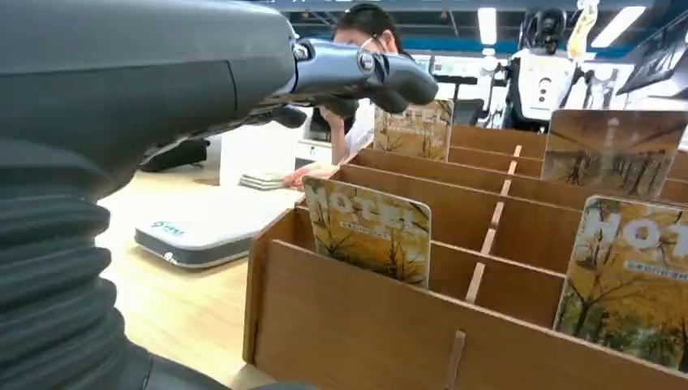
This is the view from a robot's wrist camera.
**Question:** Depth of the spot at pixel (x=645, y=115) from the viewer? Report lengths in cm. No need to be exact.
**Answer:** It's about 15 cm away.

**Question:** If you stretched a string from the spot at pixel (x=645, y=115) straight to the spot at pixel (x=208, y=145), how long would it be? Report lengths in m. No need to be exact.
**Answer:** About 0.66 m apart.

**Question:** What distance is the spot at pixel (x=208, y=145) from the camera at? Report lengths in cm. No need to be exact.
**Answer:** I'd say 68 cm.

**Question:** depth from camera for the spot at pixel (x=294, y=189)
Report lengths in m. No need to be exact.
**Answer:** I'd estimate 0.59 m.

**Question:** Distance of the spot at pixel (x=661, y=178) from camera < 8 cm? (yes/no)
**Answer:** No.

